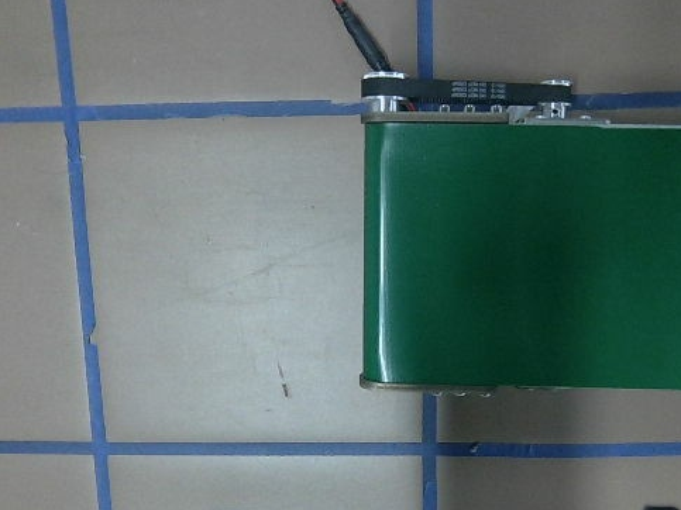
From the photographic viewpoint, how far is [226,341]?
0.465 meters

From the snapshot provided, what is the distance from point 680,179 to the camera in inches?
13.77

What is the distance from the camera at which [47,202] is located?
466 mm

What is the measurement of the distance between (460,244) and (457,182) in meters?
0.035

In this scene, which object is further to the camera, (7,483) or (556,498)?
(7,483)

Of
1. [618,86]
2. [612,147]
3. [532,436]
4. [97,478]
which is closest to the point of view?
[612,147]

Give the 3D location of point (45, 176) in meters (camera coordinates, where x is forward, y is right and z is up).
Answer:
(0.464, -0.200, 0.053)

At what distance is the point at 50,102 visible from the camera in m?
0.457

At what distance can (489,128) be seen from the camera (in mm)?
357

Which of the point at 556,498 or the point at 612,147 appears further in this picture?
the point at 556,498

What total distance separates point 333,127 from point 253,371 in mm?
178

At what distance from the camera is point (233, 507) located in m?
0.480

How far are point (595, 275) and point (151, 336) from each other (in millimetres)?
302

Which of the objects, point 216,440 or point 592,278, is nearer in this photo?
point 592,278

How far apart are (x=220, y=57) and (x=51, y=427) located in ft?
0.958

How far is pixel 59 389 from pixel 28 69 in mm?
222

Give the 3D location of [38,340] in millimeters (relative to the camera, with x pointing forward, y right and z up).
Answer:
(480, -215, -61)

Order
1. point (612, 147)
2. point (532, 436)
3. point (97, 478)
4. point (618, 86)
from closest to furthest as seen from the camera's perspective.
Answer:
1. point (612, 147)
2. point (618, 86)
3. point (532, 436)
4. point (97, 478)

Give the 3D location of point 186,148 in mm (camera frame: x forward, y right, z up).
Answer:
(451, -102, 71)

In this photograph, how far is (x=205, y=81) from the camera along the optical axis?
44.4 cm

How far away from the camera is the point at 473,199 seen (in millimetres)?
363

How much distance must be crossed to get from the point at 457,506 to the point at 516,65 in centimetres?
30.8

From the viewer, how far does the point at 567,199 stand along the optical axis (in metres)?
0.357
